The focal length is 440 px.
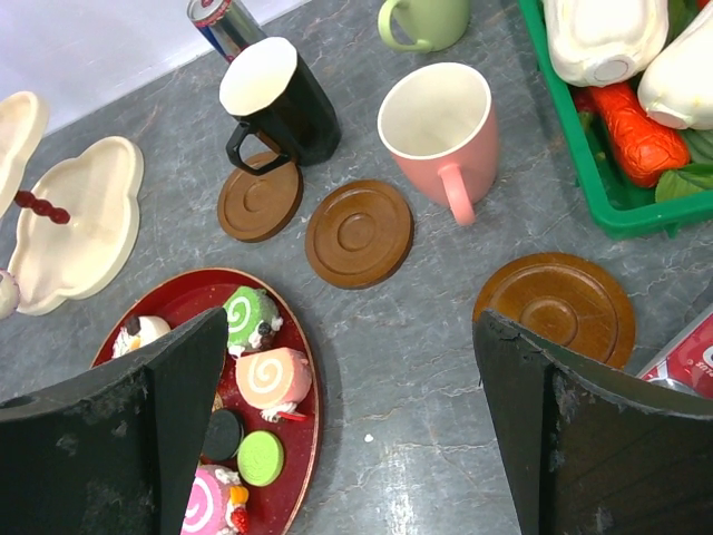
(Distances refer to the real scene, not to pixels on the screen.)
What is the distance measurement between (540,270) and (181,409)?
0.957 feet

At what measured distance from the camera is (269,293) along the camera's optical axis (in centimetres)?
42.1

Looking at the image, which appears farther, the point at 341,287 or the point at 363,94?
the point at 363,94

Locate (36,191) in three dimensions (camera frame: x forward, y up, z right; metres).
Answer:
(0.687, 0.124, -0.506)

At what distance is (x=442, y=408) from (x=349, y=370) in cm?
8.7

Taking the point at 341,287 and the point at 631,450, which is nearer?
the point at 631,450

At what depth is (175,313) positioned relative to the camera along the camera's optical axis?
487mm

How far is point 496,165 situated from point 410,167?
0.284 feet

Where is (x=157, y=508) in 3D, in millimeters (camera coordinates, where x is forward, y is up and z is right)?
(97, -54, -44)

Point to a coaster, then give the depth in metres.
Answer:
(557, 303), 0.322 metres

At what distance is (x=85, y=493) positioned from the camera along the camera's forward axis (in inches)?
2.82

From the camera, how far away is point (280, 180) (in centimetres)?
47.9

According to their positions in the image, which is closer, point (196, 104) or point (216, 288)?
point (216, 288)

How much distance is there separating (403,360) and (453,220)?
0.429 ft

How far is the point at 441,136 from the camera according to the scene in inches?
14.39

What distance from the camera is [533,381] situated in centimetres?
10.3

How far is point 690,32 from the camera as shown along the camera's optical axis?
27.5cm

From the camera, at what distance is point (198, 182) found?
551 mm
